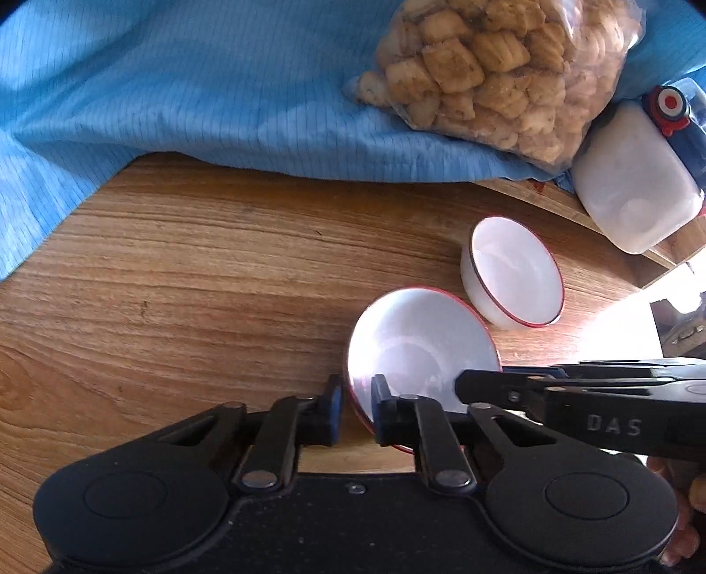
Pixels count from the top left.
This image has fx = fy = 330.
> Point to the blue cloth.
<198, 88>
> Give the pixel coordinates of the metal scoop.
Metal scoop not found
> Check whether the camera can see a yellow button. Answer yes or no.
No
